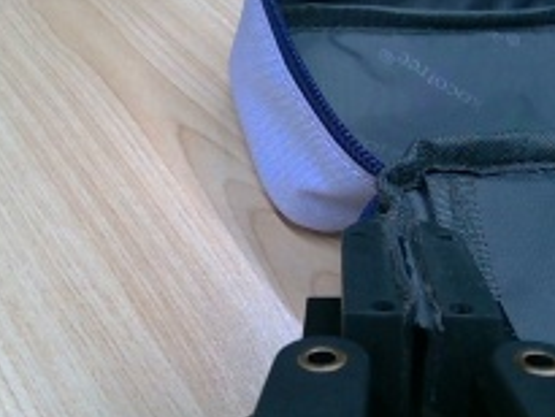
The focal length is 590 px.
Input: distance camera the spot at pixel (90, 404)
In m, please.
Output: Approximately 0.133 m.
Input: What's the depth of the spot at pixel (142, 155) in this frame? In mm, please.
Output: Approximately 195 mm.
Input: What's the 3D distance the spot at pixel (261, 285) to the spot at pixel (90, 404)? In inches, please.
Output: Approximately 2.0 in.
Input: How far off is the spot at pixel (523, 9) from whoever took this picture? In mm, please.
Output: Approximately 250 mm.
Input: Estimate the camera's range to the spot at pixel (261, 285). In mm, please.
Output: Approximately 160 mm.
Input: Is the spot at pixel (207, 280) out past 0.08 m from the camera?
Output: Yes.
